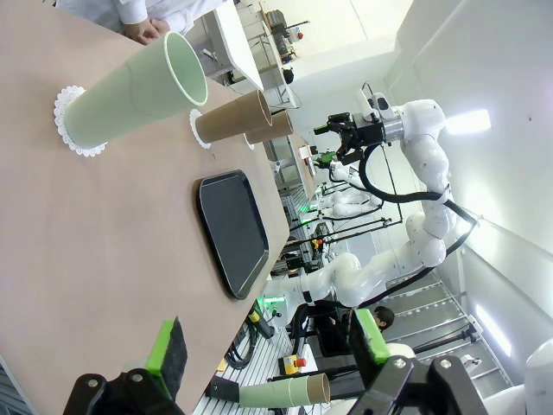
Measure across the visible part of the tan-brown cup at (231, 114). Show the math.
True span ~ 7.7 cm
Endpoints: (227, 103), (238, 134)
Span in the image = sqrt((238 - 227)**2 + (134 - 103)**2) = 33 px
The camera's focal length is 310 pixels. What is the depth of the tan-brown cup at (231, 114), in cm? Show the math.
Depth = focal length * true span / span in the image = 310 * 7.7 / 33 = 72.3 cm
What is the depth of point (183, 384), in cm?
38.0
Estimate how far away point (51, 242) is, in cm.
24.8
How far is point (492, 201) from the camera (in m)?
2.71
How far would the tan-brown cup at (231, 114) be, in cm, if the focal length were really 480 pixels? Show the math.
Depth = focal length * true span / span in the image = 480 * 7.7 / 33 = 112.0 cm
